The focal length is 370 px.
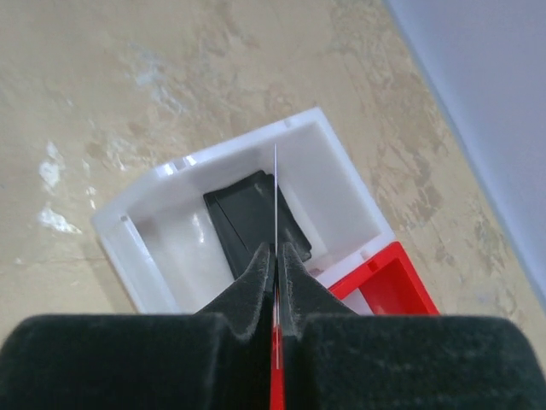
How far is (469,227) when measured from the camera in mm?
434

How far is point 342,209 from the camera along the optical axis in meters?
0.298

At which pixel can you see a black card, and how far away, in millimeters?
(248, 214), 318 millimeters

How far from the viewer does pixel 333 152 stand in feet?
0.925

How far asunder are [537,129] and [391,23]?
22.8 cm

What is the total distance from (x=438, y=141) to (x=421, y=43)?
151mm

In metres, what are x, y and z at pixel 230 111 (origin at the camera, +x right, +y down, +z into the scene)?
(-0.040, -0.088, 0.351)

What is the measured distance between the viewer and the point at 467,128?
0.489 m

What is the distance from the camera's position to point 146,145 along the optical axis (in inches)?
12.18

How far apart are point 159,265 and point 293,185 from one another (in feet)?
0.435

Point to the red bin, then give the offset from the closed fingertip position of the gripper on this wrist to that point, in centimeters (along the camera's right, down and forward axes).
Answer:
[389,280], offset (9.1, 4.2, 14.1)

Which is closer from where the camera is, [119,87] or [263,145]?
[263,145]

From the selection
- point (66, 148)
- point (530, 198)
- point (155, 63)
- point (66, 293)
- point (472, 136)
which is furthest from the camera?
point (472, 136)

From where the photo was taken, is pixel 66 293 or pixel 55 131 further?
pixel 55 131

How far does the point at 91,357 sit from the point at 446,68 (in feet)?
1.846

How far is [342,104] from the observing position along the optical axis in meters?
0.412

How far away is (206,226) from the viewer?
306 mm

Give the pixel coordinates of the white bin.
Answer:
(129, 257)

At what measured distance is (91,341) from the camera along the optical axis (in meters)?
0.032

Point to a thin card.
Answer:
(275,189)

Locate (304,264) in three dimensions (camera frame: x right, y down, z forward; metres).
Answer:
(0.028, 0.052, 0.327)
